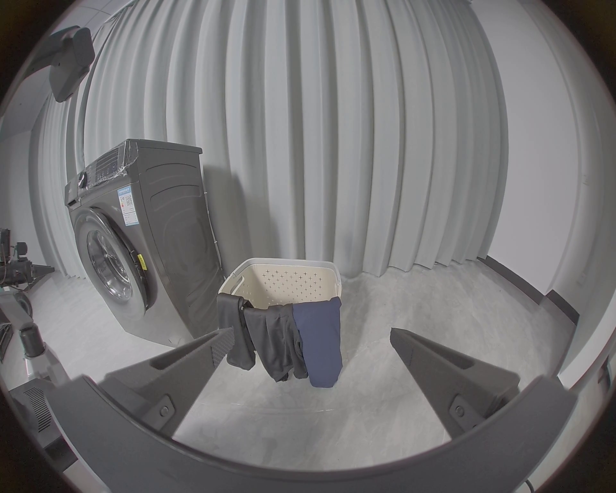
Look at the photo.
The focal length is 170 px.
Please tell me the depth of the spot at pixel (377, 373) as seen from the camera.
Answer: Approximately 20.5in.
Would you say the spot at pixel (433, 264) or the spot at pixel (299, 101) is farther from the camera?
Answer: The spot at pixel (433, 264) is the farther one.
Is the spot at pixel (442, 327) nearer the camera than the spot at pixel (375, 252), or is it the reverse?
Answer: The spot at pixel (442, 327) is closer to the camera.
